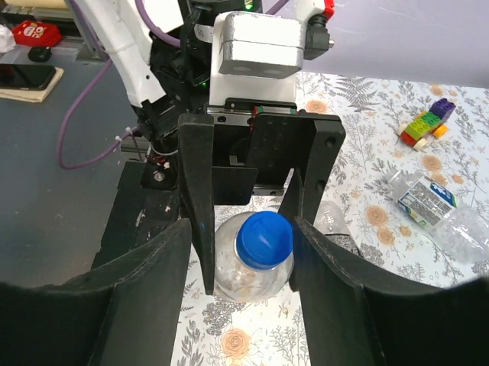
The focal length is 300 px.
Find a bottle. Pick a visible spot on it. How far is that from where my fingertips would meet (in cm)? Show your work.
Where the fingertips would meet: at (241, 224), depth: about 14.9 cm
Bottle: at (459, 230), depth: about 47.4 cm
Ahead = object depth - fingertip depth = 47.4 - 14.9 = 32.5 cm
Right of the fingertips: about 34.4 cm
Down from the fingertips: about 5.2 cm
Straight-line distance = sqrt(ahead^2 + right^2 + down^2) = sqrt(32.5^2 + 34.4^2 + 5.2^2) = 47.6 cm
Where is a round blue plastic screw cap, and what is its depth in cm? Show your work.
Pixel: (263, 240)
Opposite edges: (264, 211), (264, 269)
Apparent span = 269 - 211 = 58 px
Actual span: about 3.1 cm
Distance = focal length * actual span / apparent span = 300 * 3.1 / 58 = 16.0 cm
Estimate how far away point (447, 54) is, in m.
0.717
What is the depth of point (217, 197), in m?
0.252
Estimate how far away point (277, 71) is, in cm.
16.3
